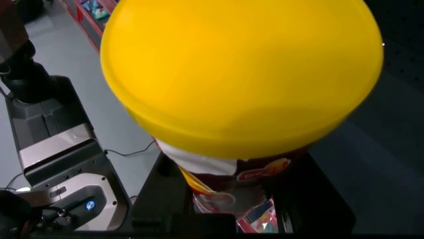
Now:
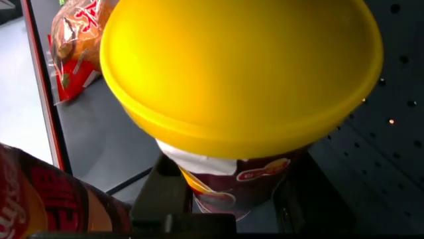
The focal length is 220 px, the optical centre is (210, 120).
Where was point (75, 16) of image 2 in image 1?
out of view
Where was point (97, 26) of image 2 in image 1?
out of view
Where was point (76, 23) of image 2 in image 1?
out of view
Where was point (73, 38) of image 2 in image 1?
out of view
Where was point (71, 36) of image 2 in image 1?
out of view
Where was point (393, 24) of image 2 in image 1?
out of view
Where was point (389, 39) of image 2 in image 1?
out of view
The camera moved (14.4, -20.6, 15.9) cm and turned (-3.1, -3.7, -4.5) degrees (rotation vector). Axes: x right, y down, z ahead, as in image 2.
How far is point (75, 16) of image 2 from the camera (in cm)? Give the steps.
Match in image 1: out of view, so can't triangulate
Estimated depth ≈ 29.6 cm
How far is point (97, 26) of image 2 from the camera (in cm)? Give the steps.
Match in image 1: out of view, so can't triangulate
Estimated depth ≈ 28.9 cm
